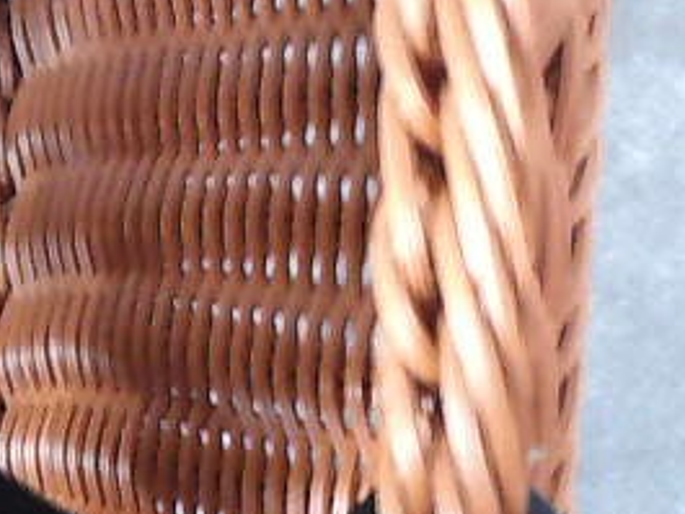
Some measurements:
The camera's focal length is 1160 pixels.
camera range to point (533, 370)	4.2 inches.
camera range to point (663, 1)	11.6 inches.
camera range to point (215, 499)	7.6 inches.
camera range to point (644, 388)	11.2 inches.
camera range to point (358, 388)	7.0 inches.
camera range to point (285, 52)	7.9 inches.
